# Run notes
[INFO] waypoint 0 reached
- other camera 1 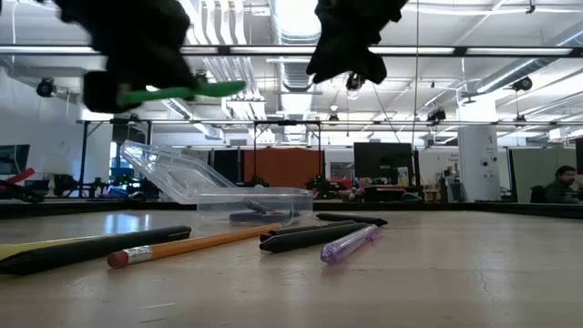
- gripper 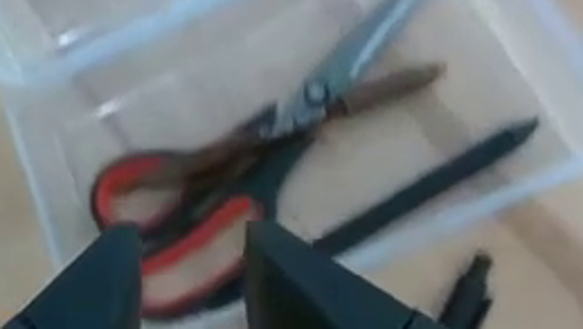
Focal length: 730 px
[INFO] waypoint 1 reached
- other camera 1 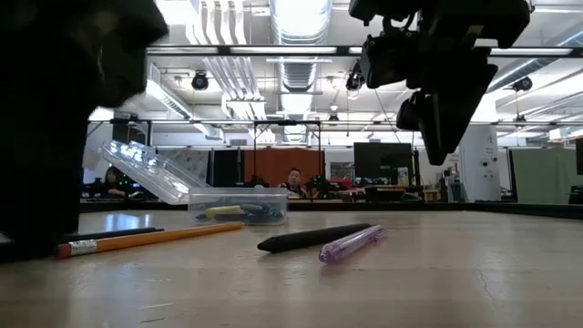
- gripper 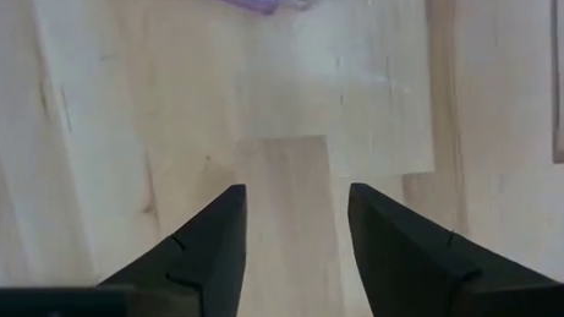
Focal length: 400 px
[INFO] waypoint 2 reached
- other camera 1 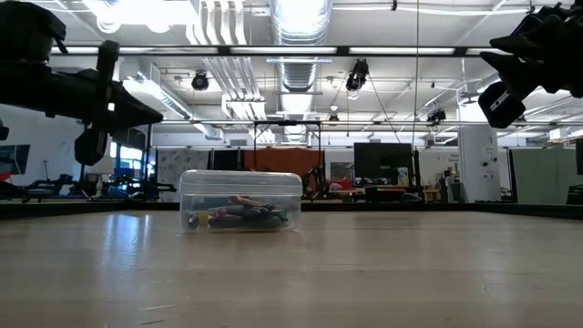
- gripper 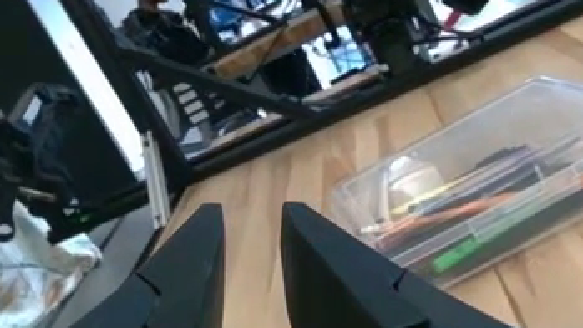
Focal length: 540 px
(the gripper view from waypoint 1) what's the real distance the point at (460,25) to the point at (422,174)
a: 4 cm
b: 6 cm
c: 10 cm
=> b
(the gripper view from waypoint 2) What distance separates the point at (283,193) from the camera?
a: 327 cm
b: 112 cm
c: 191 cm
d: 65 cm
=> d
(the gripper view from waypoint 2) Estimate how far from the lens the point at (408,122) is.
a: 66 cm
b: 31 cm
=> a
